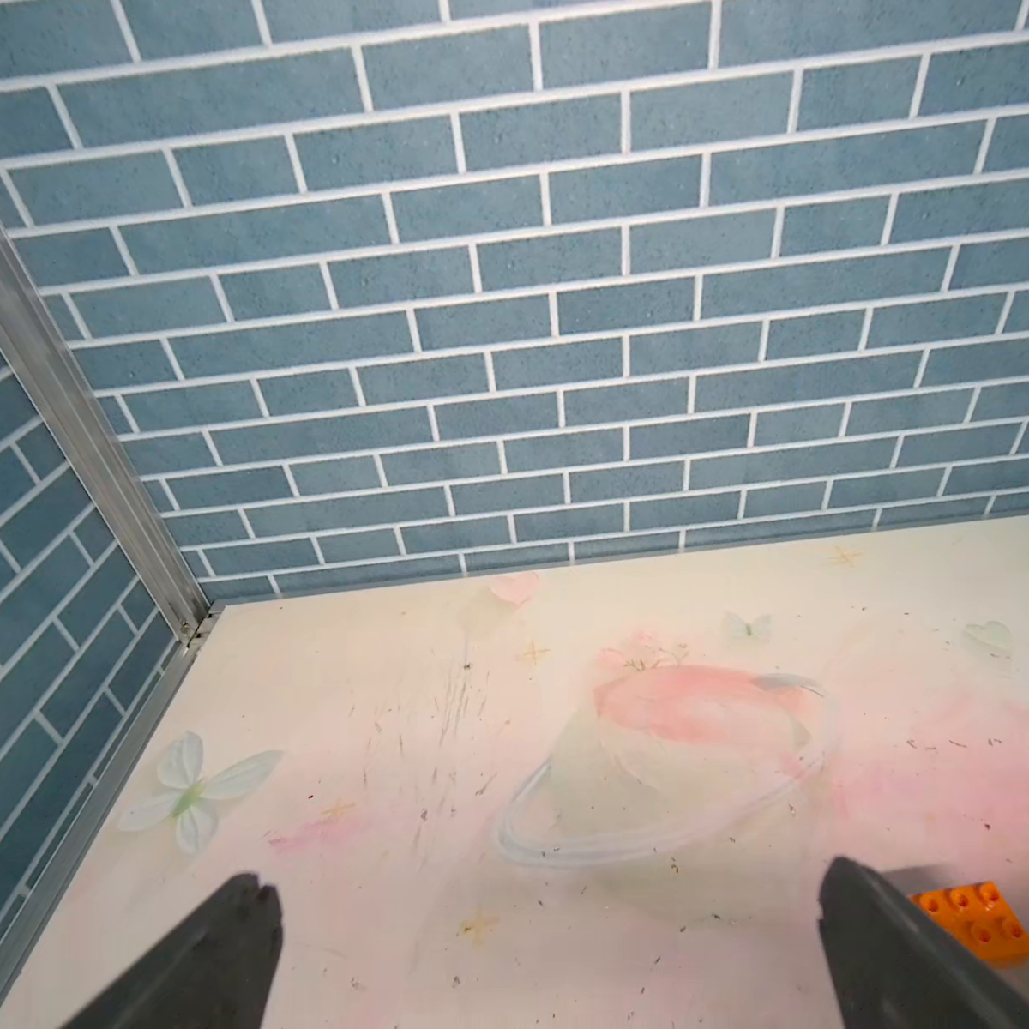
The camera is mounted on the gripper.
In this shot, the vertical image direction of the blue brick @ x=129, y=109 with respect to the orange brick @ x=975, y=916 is up.
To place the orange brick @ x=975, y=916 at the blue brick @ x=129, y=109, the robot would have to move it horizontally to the left in the image.
